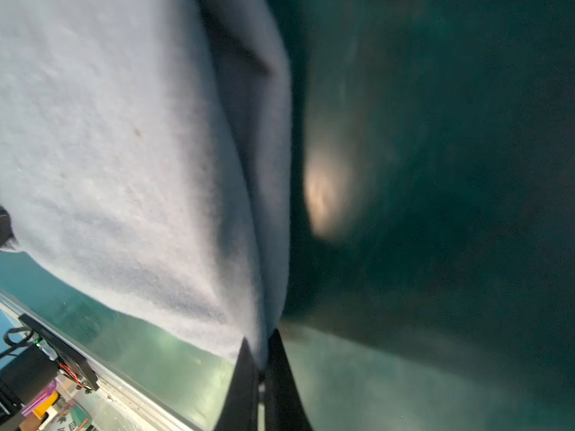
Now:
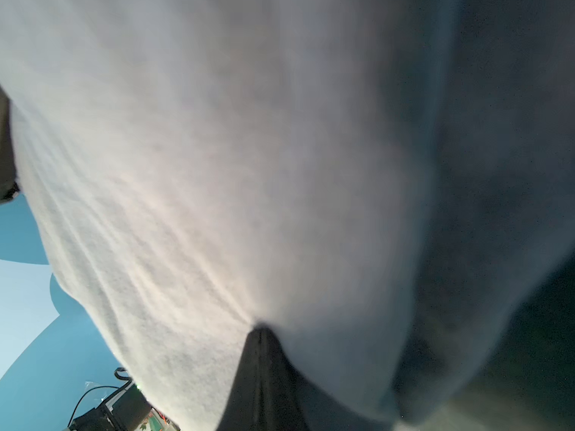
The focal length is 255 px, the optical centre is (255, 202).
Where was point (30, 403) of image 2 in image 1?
out of view
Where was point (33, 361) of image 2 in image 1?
out of view
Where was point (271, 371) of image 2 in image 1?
on the gripper
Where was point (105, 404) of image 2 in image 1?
out of view
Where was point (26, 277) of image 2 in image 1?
out of view
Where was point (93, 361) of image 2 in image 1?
out of view
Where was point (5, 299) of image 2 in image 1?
out of view
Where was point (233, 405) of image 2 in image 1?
on the gripper
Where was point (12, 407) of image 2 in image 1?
out of view
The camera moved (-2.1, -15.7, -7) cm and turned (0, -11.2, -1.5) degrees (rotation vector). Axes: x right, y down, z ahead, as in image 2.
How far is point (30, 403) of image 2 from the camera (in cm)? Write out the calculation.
In image 1: out of view, so can't triangulate
Depth by eye ~ 66.1 cm
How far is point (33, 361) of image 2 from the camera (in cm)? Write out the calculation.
In image 1: out of view, so can't triangulate
Depth by eye ~ 64.2 cm
